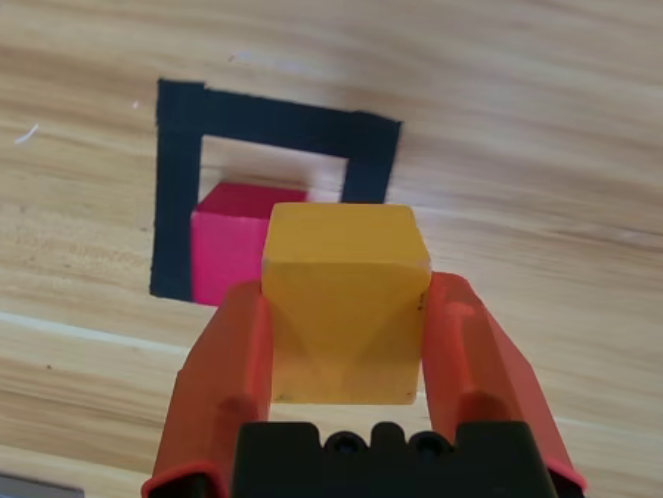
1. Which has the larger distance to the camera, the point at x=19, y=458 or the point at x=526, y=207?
The farther one is the point at x=19, y=458.
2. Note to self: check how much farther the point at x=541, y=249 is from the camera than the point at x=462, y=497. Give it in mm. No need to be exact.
Roughly 184 millimetres.
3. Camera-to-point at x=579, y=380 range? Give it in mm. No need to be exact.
Around 280 millimetres.
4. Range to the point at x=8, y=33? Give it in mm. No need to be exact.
The point at x=8, y=33 sits about 236 millimetres away.
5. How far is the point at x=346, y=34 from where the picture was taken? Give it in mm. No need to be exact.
227 millimetres from the camera.
